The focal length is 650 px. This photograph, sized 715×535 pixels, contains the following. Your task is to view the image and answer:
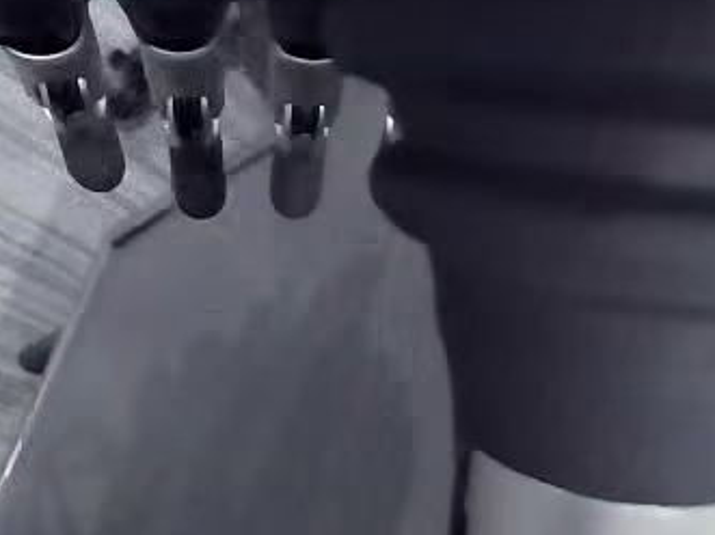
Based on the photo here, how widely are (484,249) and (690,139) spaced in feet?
0.051

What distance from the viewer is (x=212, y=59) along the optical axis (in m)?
0.166

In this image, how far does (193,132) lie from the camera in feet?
0.601

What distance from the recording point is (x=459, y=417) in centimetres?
6.4

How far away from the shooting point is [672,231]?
0.149 ft

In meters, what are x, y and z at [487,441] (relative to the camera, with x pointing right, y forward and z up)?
(0.012, 0.060, -0.016)

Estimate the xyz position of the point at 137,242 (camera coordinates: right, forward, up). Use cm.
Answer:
(-13.2, 38.7, 1.4)

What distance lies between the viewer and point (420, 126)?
5.3cm

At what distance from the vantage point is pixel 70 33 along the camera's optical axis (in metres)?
0.140

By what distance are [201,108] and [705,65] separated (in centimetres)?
15.2

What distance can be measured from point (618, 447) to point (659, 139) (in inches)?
0.97

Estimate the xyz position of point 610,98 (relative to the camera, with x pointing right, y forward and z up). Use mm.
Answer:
(17, 44, 11)

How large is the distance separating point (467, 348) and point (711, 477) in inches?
0.86

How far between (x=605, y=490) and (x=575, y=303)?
0.71 inches

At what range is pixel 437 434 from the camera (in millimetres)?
156

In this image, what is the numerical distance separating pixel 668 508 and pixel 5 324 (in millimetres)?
646

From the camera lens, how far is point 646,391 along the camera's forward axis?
5.1 centimetres

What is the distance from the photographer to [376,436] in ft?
0.554
